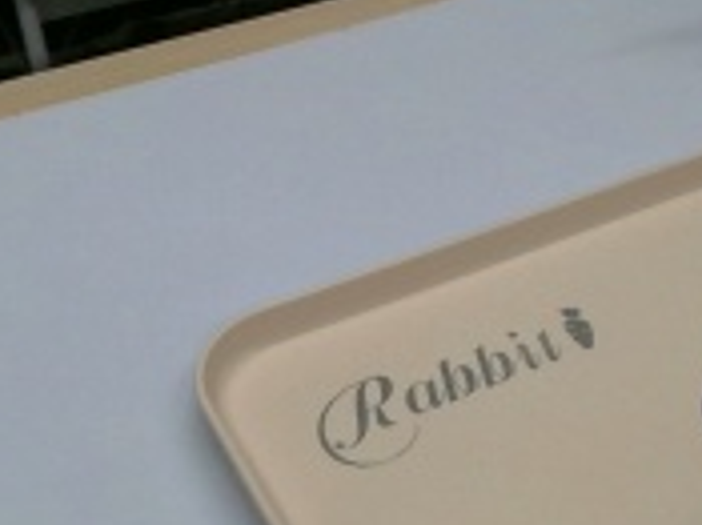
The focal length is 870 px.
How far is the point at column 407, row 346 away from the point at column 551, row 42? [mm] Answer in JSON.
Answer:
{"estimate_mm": 267}
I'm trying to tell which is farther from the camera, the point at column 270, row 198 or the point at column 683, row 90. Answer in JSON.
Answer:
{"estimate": "point at column 683, row 90"}
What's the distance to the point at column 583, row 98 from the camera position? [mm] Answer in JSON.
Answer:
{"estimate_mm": 443}
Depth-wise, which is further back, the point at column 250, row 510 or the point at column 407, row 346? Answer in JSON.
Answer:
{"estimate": "point at column 407, row 346"}
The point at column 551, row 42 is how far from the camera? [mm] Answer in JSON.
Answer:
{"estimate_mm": 497}
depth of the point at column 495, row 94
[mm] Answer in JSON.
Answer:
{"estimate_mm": 448}
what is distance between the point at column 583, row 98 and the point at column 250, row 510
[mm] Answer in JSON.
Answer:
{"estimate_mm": 286}
